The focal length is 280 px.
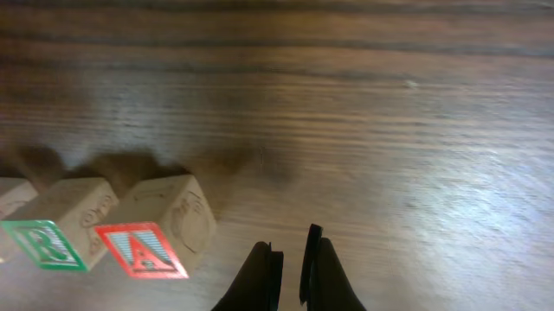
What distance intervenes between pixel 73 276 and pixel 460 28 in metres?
0.250

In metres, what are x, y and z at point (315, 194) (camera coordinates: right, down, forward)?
(0.017, 0.017, 0.115)

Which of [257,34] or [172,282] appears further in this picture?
[172,282]

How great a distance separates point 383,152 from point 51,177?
16.0cm

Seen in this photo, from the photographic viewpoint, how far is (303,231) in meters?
0.127

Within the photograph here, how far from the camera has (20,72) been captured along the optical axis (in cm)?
11.5

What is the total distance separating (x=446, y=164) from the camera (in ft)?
0.321

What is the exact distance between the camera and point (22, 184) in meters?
0.143

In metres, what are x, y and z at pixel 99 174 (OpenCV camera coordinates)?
(-0.085, 0.009, 0.134)

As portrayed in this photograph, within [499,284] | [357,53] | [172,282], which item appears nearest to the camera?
[357,53]

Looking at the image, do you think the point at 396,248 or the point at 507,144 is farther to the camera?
the point at 396,248

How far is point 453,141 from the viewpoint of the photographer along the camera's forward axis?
0.093 metres

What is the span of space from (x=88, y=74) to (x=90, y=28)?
18mm

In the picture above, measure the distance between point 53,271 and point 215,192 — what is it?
157mm

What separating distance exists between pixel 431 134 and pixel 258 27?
67 mm

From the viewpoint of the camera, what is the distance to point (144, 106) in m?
0.111

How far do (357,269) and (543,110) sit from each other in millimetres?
93

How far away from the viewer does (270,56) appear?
0.301 ft

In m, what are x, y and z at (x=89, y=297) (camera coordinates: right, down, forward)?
(-0.133, 0.103, 0.200)

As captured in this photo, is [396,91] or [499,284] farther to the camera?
[499,284]

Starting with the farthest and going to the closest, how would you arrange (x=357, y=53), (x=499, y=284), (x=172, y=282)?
(x=172, y=282), (x=499, y=284), (x=357, y=53)

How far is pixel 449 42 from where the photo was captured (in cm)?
8.0

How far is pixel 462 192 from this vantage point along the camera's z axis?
102 mm
